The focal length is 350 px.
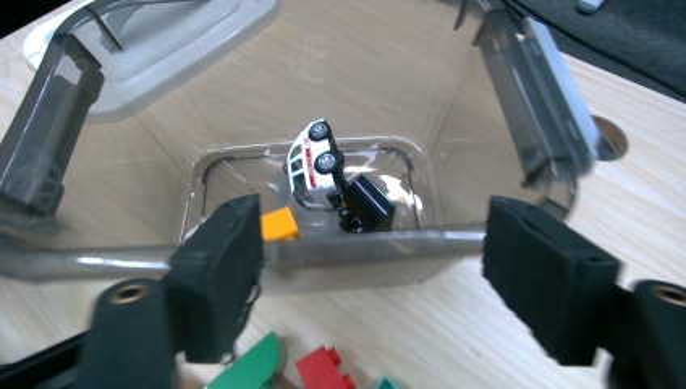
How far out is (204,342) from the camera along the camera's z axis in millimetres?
67

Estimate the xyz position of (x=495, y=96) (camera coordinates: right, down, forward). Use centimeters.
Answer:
(7.9, -5.0, 18.0)

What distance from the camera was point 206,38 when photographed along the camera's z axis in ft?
0.718

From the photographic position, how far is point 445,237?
0.124 metres

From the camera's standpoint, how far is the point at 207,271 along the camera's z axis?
0.211 ft

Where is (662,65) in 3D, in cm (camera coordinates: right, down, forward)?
(112.5, -45.1, 123.0)

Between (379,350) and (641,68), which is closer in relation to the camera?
(379,350)

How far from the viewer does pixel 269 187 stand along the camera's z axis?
11.15 inches

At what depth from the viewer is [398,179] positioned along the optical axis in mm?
285

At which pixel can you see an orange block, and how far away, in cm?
[279,224], 22.9 cm

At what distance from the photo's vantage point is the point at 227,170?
0.292 m

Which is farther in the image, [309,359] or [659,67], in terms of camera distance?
[659,67]

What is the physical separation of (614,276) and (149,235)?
0.928 ft

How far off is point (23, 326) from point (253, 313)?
0.157 metres

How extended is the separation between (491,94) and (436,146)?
0.088 meters

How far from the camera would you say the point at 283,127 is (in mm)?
292

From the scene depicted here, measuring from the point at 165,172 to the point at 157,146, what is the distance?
0.024m

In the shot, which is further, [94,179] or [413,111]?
[413,111]

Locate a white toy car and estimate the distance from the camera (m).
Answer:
[314, 167], 0.238 m
